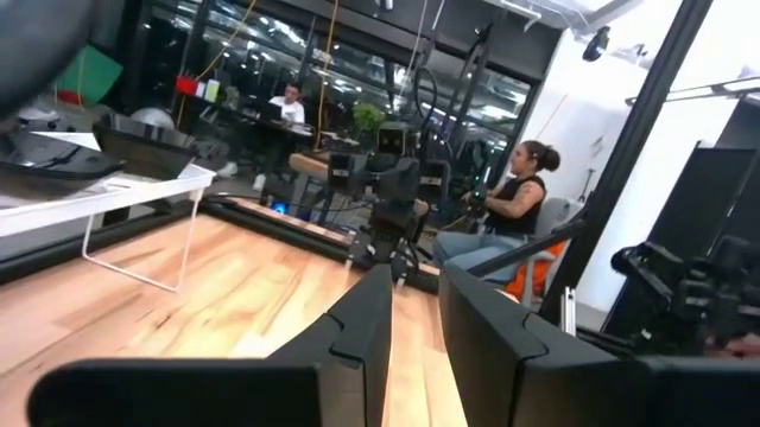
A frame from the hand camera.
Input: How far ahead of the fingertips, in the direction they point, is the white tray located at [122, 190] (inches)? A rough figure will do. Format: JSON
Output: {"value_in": 8}
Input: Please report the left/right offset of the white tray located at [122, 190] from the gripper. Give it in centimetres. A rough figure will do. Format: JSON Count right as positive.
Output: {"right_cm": -23}
